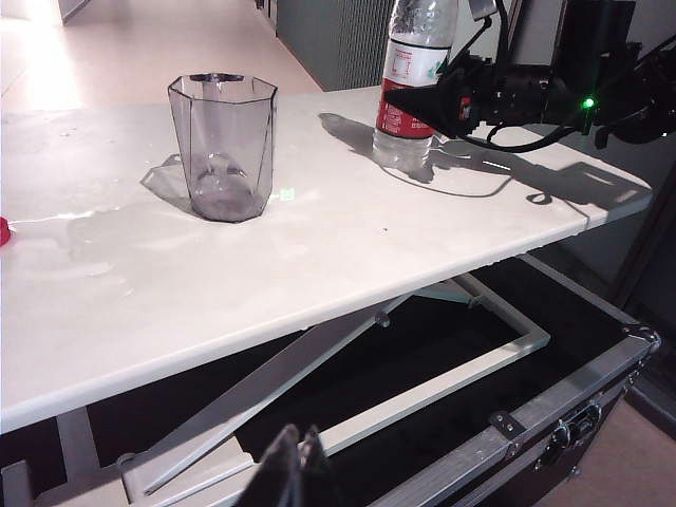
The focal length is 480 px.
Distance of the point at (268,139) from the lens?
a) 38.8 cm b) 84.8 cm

a

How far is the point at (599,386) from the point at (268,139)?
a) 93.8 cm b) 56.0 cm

b

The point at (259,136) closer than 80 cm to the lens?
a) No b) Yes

b

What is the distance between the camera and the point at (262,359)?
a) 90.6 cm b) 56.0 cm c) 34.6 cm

b

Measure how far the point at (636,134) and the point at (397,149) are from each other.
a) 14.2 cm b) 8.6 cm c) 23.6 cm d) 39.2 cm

c

